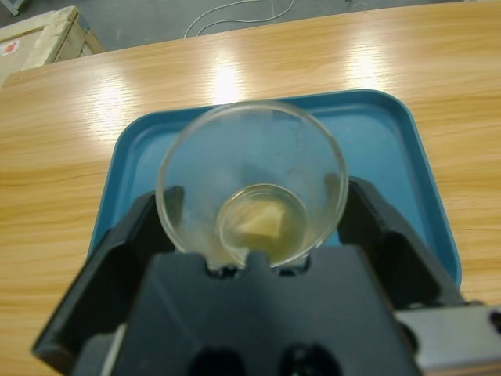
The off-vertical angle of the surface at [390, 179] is 89°.
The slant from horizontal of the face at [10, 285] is 0°.
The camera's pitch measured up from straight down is 27°.
